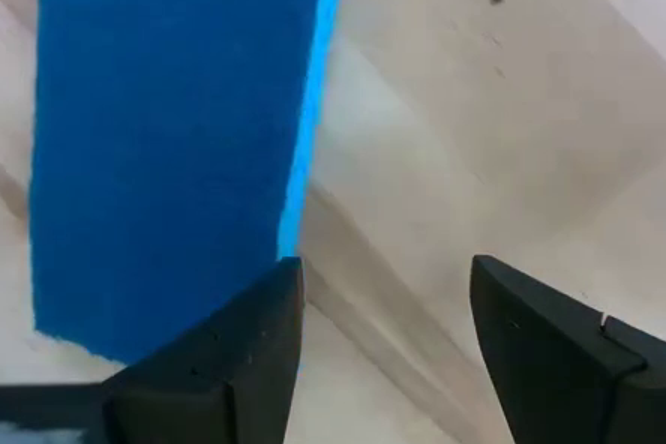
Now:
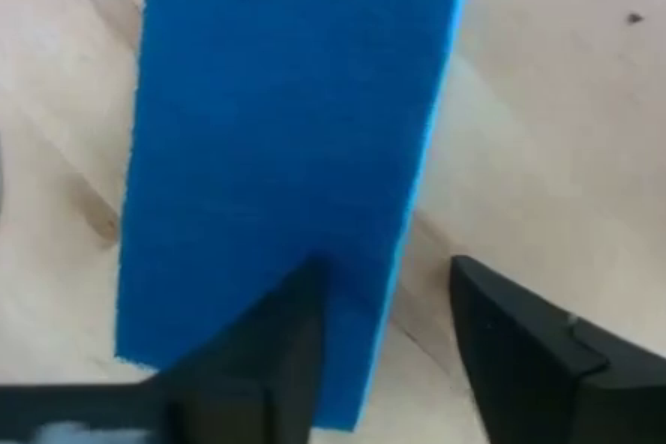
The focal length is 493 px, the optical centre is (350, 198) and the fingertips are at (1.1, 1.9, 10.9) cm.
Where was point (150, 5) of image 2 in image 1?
out of view
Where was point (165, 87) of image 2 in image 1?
[62, 74]
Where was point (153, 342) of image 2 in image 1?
[72, 320]
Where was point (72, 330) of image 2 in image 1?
out of view
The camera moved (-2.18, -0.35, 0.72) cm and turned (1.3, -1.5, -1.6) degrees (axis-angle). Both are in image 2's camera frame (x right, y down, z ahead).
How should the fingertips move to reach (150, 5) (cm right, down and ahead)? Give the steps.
Match in image 1: out of view, so can't triangulate
Estimated depth ≈ 10.0 cm
Right of the camera = (x - centre x) · depth / focal length = (150 - 350) · 10.0 / 493 = -4.1 cm
Down from the camera = (y - centre y) · depth / focal length = (5 - 198) · 10.0 / 493 = -3.9 cm
Offset = (right, down, depth) - fingertips = (-4.1, -3.9, 10.0) - (1.1, 1.9, 10.9) = (-5.2, -5.8, -0.9) cm
Would closing now pinch that exact spot? no
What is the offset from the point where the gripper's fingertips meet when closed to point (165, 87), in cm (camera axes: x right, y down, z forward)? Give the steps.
Match in image 1: (62, 74)
Lens distortion: small
With the camera's turn undone = (62, 74) rotated by (-1.3, 1.5, 1.6) degrees = (84, 80)
Disparity in x = 84 - 165 = -81 px
Pixels from centre = 84 - 350 = -266 px
Depth = (focal length · move right - pixels from centre · move ahead) / disparity = (493 · (-2.18) - (-266) · 0.72) / (-81) = (-1074.74 - (-191.52)) / (-81) = -883.22 / (-81) = 10.9 cm
Right of the camera = (x - centre x) · depth / focal length = (165 - 350) · 10.9 / 493 = -4.1 cm
Down from the camera = (y - centre y) · depth / focal length = (87 - 198) · 10.9 / 493 = -2.5 cm
Offset = (right, down, depth) - fingertips = (-4.1, -2.5, 10.9) - (1.1, 1.9, 10.9) = (-5.2, -4.4, 0.0) cm
Would closing now pinch that exact spot? no
